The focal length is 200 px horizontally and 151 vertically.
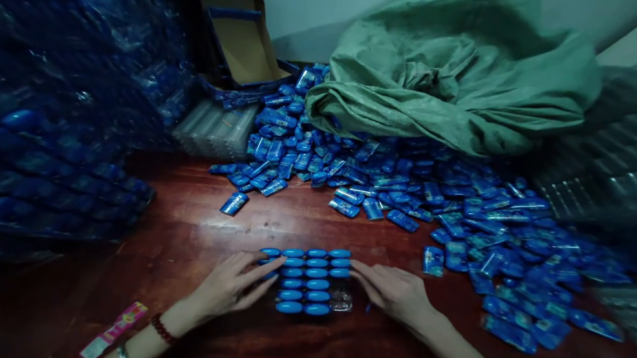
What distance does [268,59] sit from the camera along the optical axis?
1.720 feet

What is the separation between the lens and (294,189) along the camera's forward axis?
0.507 m

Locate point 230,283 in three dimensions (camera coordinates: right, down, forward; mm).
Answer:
(-115, 180, 249)

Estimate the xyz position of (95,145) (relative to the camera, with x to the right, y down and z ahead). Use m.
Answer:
(-0.491, -0.099, 0.417)

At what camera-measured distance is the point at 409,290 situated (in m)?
0.261

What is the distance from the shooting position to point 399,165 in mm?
498

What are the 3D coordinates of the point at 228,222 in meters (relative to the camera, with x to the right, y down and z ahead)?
(-0.198, 0.127, 0.429)

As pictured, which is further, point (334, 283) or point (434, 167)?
point (434, 167)

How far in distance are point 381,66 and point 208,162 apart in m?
0.512

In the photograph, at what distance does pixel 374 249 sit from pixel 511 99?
45.4 centimetres

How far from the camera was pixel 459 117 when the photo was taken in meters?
0.335

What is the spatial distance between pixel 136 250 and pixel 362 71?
0.635m

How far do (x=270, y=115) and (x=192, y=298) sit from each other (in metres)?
0.474

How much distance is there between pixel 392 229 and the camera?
1.517ft

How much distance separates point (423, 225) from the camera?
482 millimetres

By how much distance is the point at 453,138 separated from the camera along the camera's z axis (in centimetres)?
34.9

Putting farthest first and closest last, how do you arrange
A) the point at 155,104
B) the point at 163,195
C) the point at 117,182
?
the point at 163,195
the point at 155,104
the point at 117,182

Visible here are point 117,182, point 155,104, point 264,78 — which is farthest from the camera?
point 264,78

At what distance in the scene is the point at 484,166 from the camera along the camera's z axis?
0.490 meters

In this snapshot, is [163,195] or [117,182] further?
[163,195]

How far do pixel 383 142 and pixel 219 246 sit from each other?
47.7cm

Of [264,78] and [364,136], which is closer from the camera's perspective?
[364,136]

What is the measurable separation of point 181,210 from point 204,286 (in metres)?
0.255
